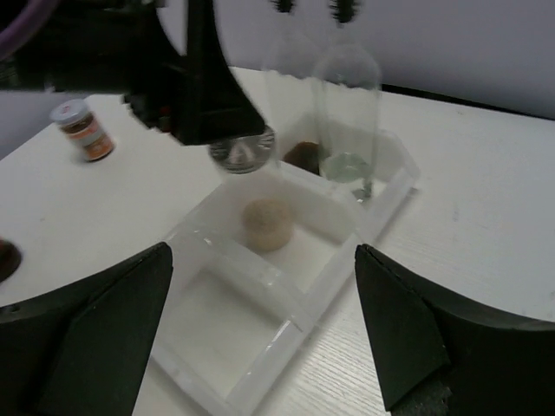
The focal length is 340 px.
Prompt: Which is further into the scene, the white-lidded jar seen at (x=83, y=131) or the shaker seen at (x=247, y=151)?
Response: white-lidded jar

